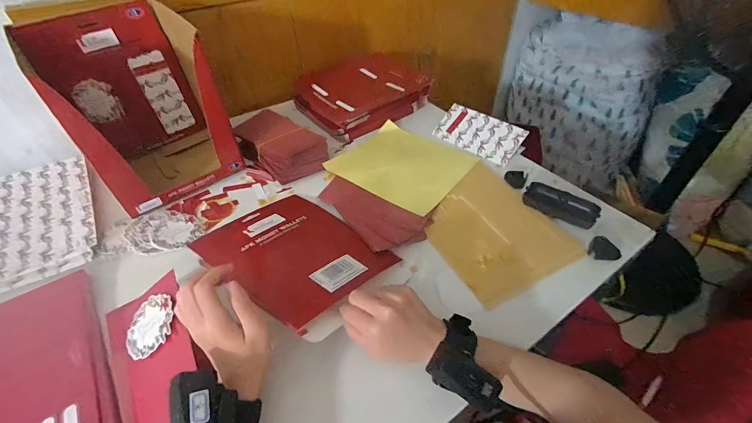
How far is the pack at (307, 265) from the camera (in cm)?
47.8
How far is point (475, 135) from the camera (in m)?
0.687
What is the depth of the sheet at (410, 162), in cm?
65.5
